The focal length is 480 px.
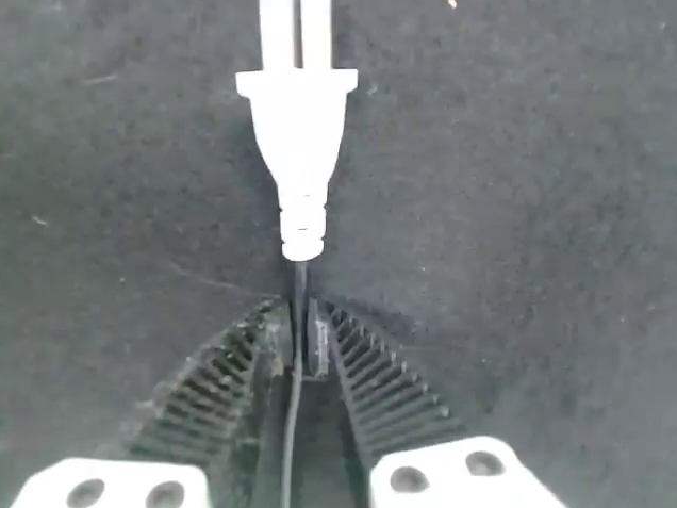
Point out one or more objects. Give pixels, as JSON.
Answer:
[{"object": "cord", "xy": [301, 278]}]

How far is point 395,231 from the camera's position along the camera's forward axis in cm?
11.8

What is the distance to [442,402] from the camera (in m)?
0.092

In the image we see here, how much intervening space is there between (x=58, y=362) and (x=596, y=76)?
14.7 centimetres

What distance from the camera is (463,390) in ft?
0.429

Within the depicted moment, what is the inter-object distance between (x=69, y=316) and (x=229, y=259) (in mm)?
42

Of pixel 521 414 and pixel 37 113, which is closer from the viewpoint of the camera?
pixel 37 113

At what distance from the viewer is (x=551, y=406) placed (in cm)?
13.3

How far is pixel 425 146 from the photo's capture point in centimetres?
11.3

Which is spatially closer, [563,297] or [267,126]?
[267,126]

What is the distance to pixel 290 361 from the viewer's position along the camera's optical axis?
0.395ft

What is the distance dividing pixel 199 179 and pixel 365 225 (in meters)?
0.041

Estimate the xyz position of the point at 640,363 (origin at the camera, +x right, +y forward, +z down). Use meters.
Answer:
(0.083, 0.130, 0.030)

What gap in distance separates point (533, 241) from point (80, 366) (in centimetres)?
11.9

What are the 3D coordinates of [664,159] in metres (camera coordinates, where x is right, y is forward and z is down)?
(0.079, 0.115, -0.023)

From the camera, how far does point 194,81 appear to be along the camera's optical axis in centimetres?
10.6

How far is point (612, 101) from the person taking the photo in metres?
0.111
